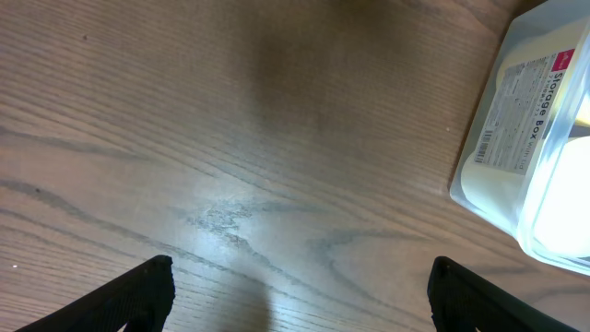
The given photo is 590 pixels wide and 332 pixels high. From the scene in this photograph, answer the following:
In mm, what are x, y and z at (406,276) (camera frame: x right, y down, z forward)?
(101, 101, 276)

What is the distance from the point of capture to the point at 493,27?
24.7 centimetres

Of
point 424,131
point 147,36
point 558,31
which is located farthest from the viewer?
point 424,131

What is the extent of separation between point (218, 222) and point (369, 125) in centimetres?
15.1

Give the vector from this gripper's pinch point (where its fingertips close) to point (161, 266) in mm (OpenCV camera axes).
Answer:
(-39, -4, -7)

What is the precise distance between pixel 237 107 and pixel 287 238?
0.119 metres

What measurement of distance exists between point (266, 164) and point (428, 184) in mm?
143

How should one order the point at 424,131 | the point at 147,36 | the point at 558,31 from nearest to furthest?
the point at 558,31 → the point at 147,36 → the point at 424,131

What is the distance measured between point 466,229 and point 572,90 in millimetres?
148

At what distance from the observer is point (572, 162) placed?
0.568 feet

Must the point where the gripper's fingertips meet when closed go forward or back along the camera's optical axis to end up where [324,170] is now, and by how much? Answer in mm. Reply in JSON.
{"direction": "forward", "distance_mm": 160}

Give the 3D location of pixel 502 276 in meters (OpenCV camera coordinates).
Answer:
(0.197, 0.105, 0.283)

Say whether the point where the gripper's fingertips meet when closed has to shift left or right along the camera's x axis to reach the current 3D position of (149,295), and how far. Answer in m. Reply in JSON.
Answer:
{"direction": "left", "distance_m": 0.040}

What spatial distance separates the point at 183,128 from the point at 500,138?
23.9cm

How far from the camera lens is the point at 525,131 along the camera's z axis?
19.0cm

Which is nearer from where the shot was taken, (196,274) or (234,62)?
(234,62)

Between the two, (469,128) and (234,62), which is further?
(469,128)

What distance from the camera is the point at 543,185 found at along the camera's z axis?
0.170 m

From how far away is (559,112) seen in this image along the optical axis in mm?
167

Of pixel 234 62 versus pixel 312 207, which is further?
pixel 312 207

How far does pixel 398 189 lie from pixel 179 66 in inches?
8.20

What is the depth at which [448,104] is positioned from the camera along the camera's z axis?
25.4 cm

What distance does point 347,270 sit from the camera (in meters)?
0.271

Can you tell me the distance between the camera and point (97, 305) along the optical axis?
6.3cm

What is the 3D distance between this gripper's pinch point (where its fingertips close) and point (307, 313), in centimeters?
20.6

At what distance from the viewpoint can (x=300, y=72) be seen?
0.241 m

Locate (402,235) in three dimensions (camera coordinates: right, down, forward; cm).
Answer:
(9.5, 6.2, 26.9)
